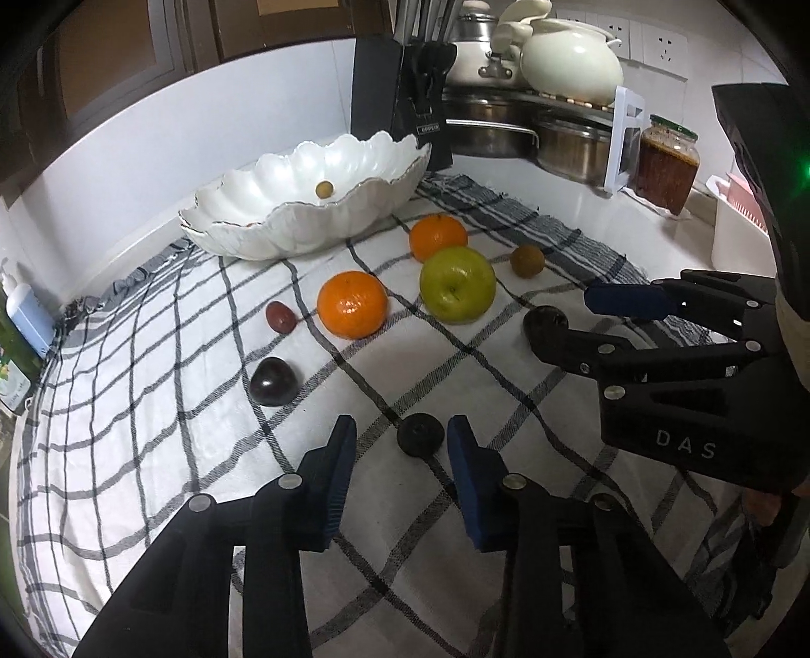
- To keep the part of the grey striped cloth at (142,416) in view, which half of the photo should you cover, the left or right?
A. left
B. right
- B.
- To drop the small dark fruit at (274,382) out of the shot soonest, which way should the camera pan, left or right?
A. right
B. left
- A.
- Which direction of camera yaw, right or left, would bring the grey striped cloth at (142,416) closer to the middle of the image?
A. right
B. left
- B.
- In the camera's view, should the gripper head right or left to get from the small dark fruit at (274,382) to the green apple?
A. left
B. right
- B.
